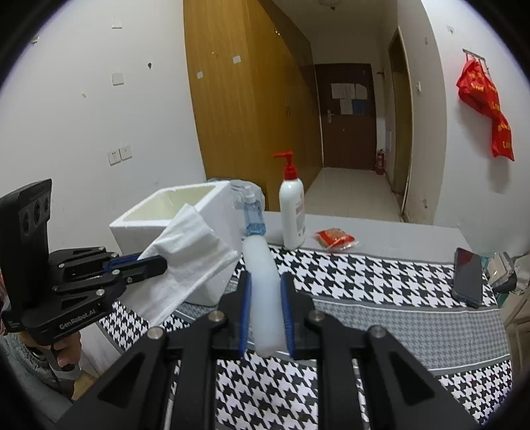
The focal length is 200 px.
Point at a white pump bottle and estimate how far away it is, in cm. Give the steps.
Pixel: (291, 212)
Opposite edges: (286, 151), (297, 249)
Size in the image = √((297 - 286)² + (249 - 151)²) = 99 px
Real size ≈ 20.0 cm
Depth = focal length · real size / size in the image = 200 · 20.0 / 99 = 40.4 cm
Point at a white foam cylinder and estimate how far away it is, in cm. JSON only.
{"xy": [263, 288], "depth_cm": 11.4}
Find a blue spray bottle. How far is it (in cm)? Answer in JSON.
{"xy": [253, 215], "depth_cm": 46.9}
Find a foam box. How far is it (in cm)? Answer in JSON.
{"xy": [212, 208], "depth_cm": 30.4}
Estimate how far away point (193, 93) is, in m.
1.365
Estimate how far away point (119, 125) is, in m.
0.905
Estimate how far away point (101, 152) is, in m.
0.846
